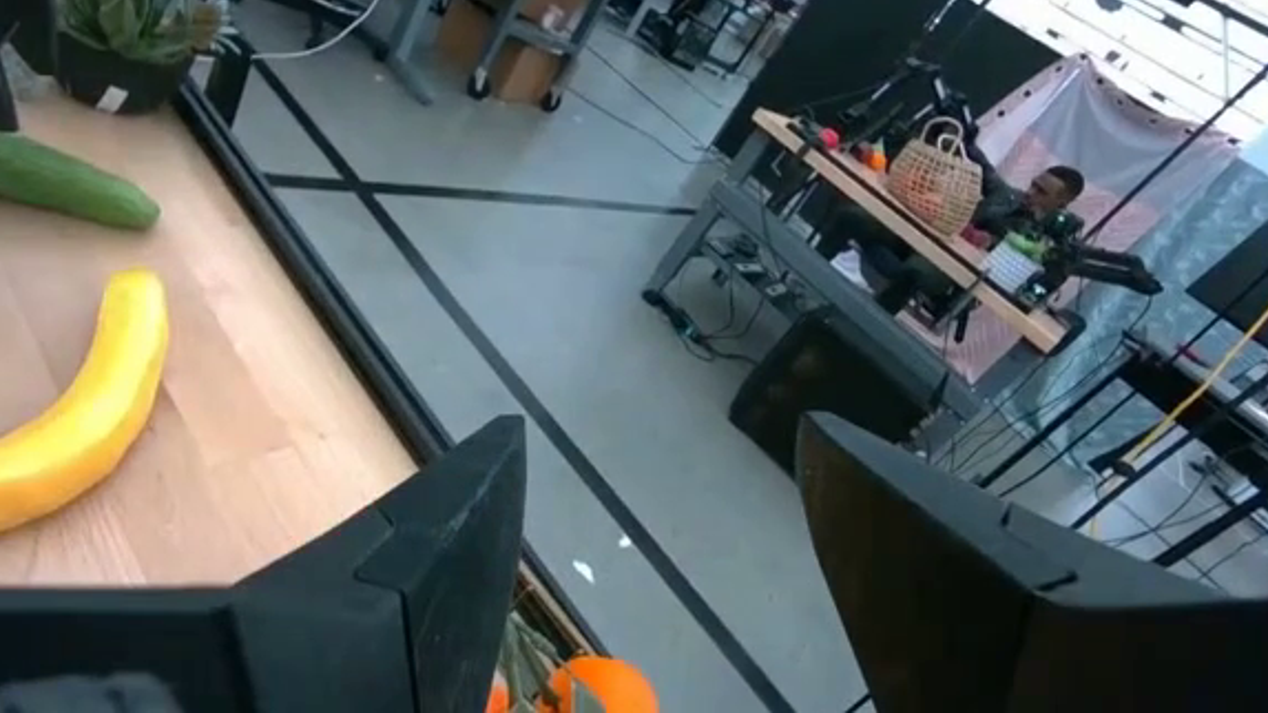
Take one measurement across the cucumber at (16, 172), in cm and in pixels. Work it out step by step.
True span ≈ 3.7 cm
Edges: (11, 199), (24, 139)
Span in the image = √((24 − 11)² + (199 − 139)²) = 61 px
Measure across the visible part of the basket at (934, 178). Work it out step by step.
True span ≈ 30.5 cm
Edges: (907, 143), (976, 205)
Span in the image = √((976 − 907)² + (205 − 143)²) = 93 px
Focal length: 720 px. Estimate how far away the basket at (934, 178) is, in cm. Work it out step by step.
Depth = focal length × true span ÷ span in the image = 720 × 30.5 ÷ 93 = 236.1 cm
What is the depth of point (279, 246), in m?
0.51
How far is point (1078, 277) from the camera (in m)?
2.50
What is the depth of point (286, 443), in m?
0.40
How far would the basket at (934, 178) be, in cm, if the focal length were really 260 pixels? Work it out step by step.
Depth = focal length × true span ÷ span in the image = 260 × 30.5 ÷ 93 = 85.3 cm
